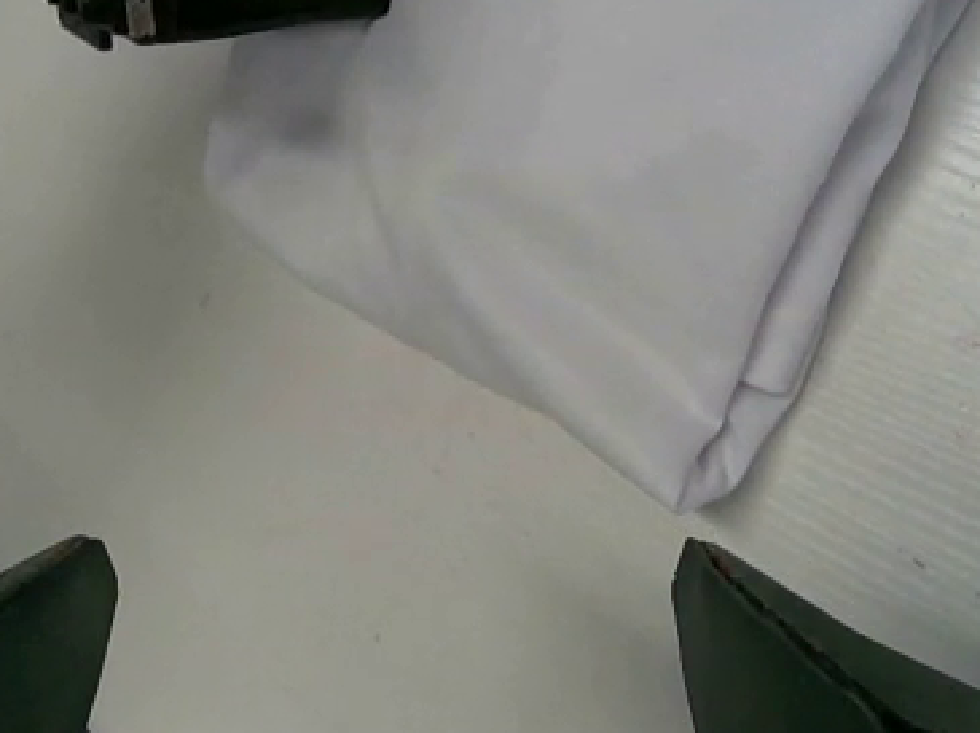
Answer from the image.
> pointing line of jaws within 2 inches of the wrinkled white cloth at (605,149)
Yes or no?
no
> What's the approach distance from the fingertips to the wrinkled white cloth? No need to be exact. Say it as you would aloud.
seven inches
